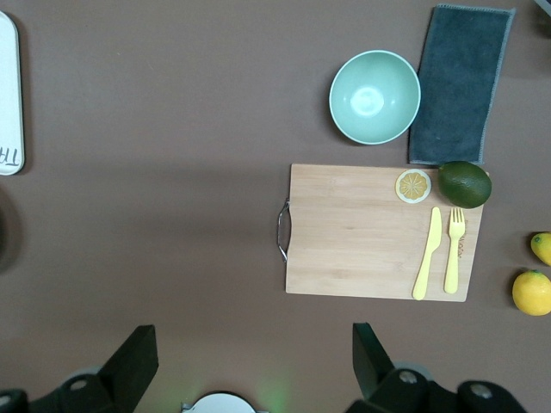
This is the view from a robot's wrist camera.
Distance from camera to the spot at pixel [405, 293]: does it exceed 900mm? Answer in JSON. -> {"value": false}
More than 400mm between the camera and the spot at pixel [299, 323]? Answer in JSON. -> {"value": true}
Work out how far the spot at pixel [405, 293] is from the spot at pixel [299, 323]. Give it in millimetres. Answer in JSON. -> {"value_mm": 203}
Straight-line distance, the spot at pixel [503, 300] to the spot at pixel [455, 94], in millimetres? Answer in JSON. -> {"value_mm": 385}
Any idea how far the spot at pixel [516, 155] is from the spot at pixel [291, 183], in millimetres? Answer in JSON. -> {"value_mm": 379}
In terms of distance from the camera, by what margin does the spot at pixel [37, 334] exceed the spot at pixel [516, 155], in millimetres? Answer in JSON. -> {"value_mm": 114}
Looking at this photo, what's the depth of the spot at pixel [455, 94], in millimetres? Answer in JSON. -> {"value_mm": 530}
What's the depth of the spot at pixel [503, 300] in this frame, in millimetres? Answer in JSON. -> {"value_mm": 607}
